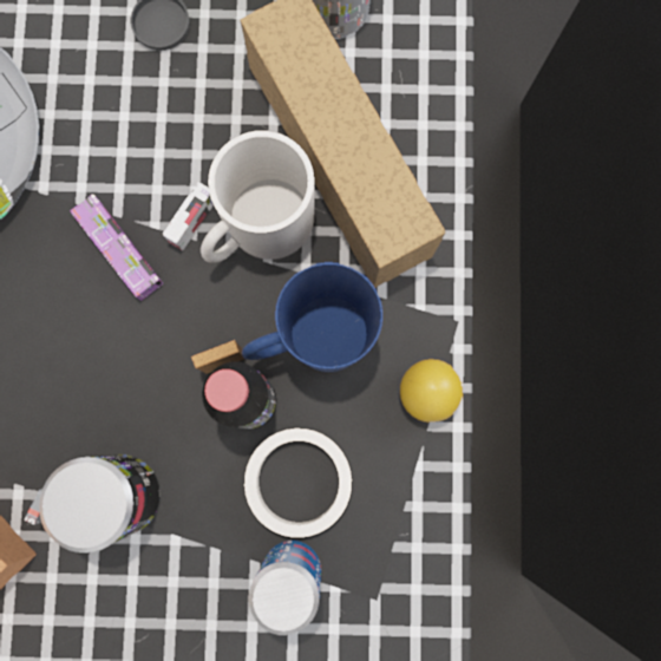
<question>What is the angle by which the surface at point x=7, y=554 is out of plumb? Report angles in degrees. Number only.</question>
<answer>0</answer>
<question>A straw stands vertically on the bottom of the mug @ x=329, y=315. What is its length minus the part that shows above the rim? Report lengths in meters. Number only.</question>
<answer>0.113</answer>
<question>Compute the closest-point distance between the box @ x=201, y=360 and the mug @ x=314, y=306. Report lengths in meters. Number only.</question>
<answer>0.004</answer>
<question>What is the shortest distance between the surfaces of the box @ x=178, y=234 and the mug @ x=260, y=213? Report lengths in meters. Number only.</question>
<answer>0.013</answer>
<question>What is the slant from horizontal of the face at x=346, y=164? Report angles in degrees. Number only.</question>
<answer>0</answer>
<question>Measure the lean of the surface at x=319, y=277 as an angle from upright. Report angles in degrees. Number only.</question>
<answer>3</answer>
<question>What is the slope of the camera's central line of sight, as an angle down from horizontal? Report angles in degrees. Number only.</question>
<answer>82</answer>
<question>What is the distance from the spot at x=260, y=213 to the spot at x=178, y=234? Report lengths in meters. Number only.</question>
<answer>0.084</answer>
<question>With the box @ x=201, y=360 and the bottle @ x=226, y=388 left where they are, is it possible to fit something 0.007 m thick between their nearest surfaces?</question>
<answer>yep</answer>
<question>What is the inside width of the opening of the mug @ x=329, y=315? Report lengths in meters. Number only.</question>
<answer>0.084</answer>
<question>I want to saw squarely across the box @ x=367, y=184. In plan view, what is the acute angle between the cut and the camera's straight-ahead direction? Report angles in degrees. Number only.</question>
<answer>61</answer>
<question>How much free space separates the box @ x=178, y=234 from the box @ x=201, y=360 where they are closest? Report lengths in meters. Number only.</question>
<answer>0.110</answer>
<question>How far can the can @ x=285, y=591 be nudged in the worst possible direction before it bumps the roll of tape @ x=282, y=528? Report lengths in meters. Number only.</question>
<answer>0.006</answer>
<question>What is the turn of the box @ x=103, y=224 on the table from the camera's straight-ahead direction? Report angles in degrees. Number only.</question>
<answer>39</answer>
